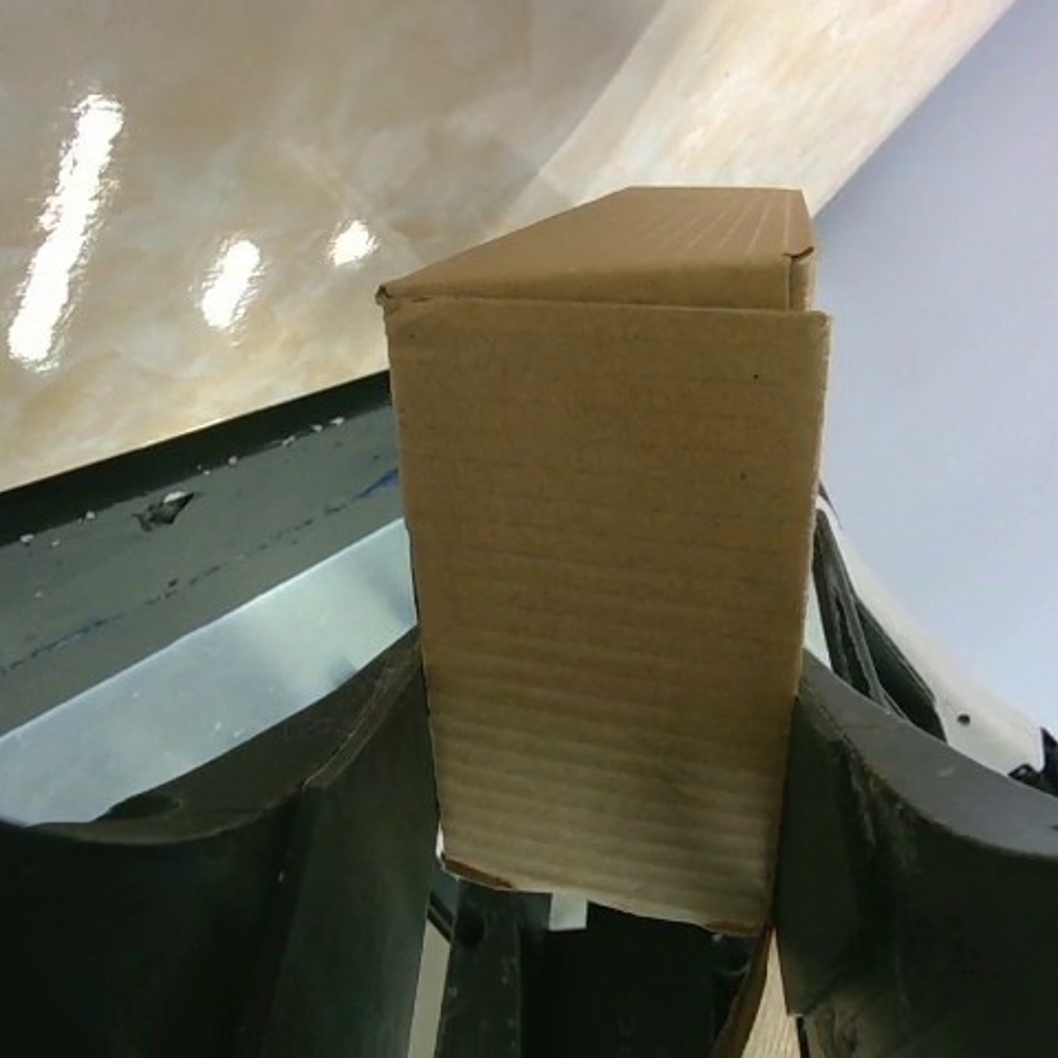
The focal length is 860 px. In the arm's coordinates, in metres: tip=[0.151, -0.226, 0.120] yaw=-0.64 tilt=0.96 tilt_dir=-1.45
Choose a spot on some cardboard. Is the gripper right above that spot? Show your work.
Cardboard: at (609, 373)
Spot straight below the gripper: (170, 204)
Gap right in the picture ~ 0.025 m
Gap up in the picture ~ 0.055 m (measured parallel to the ground, though from here the point appears below the landing spot)
Picture right, in the arm's axes = (cos(yaw), sin(yaw)) = (cos(-0.64), sin(-0.64)) = (0.802, -0.597)
Picture up, in the arm's axes = (-sin(yaw), cos(yaw)) = (0.597, 0.802)
Move = gap right * picture right + gap up * picture up = 0.025 * (0.802, -0.597) + 0.055 * (0.597, 0.802) = (0.053, 0.029) m
Target = tip + move = (0.151, -0.226) + (0.053, 0.029) = (0.204, -0.197) m
Distance to move = sqrt(0.053**2 + 0.029**2) = 0.060 m
Lined up (within 0.02 m)? 0.060 >= 0.02, so no
